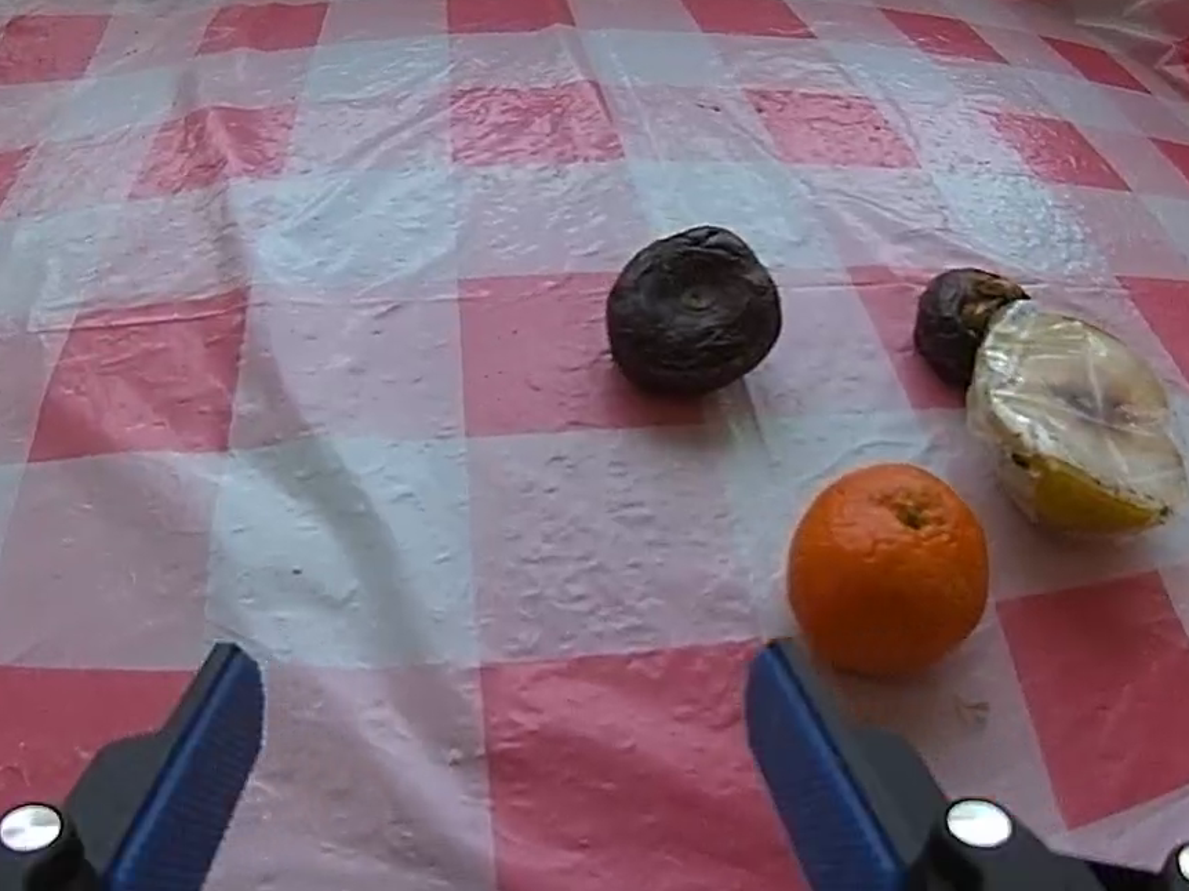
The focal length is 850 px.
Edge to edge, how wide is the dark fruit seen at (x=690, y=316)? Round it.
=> 4 cm
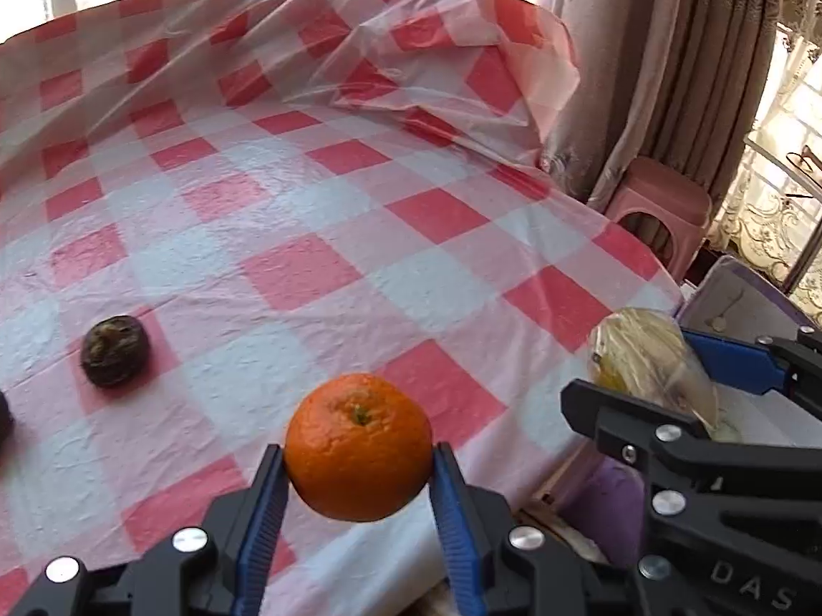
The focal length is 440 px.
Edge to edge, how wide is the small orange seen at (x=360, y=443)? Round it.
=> 4 cm
